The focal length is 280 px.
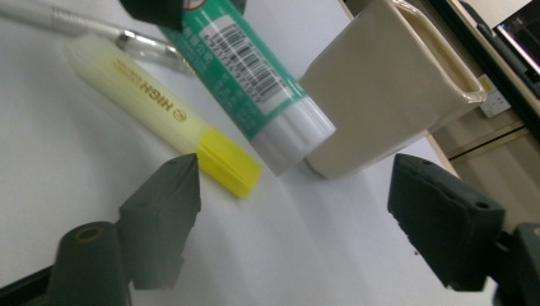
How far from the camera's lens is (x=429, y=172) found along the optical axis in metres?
0.08

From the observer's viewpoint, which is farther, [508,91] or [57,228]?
[508,91]

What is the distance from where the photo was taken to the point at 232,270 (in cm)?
14.0

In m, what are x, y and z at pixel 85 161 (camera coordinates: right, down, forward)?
(-0.084, 0.004, 0.126)

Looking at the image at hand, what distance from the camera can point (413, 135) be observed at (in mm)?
163

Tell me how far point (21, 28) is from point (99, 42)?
37 millimetres

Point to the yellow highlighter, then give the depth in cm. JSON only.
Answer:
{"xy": [172, 109], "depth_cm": 14.9}

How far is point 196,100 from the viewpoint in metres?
0.18

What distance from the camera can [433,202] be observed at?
76 mm

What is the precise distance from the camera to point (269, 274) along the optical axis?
0.15 meters

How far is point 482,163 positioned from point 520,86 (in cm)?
47.5

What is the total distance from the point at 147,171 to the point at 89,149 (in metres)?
0.03

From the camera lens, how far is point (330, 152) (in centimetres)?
18.9

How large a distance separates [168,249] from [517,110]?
110.8 centimetres

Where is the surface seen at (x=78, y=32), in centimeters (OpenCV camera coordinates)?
(-10.4, -6.5, 14.9)

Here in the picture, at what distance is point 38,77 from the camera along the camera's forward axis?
13.2 cm

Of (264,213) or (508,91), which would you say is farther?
(508,91)

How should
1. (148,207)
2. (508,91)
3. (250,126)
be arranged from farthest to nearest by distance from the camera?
1. (508,91)
2. (250,126)
3. (148,207)
